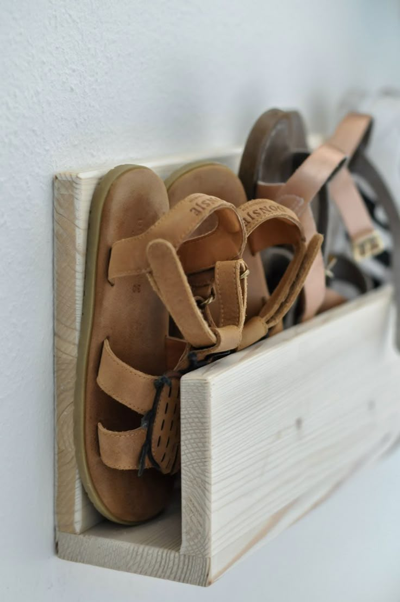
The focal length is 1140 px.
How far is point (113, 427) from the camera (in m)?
0.636
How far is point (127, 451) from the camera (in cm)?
62.2
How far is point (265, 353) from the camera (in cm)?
64.8
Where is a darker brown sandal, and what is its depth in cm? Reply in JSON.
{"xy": [293, 187], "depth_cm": 70.5}
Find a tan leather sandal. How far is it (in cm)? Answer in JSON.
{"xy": [142, 336], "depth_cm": 64.4}
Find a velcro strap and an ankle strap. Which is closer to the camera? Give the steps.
Velcro strap: pixel (181, 233), depth ~ 57.9 cm
Ankle strap: pixel (348, 188), depth ~ 83.4 cm
Comparison: 57.9 < 83.4
Closer: velcro strap
